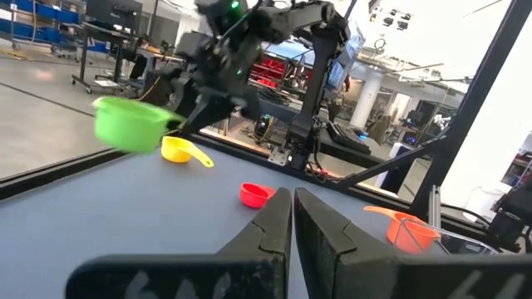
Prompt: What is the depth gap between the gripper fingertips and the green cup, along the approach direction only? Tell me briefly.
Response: Around 188 millimeters forward.

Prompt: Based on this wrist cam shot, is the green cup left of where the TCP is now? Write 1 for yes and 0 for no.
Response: 1

